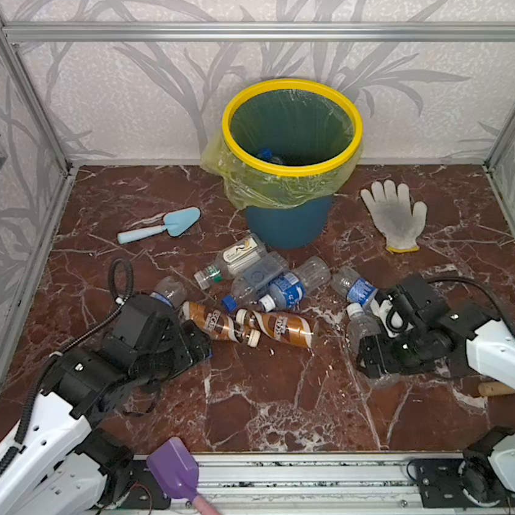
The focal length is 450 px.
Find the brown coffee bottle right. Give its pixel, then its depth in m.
(294, 329), 0.873 m
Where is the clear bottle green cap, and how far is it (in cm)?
(210, 275), 97.4 cm
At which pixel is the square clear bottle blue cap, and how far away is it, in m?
(264, 271), 0.967 m
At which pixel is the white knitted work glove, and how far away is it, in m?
(402, 220), 1.105 m
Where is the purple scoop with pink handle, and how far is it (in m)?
(171, 463), 0.759 m
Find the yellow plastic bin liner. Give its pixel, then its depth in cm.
(278, 143), 103.1 cm
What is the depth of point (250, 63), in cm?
106.1
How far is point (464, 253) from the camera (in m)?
1.06
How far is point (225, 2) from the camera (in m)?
0.94
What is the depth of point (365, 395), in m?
0.85
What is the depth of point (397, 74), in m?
1.08
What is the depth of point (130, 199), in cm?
116.9
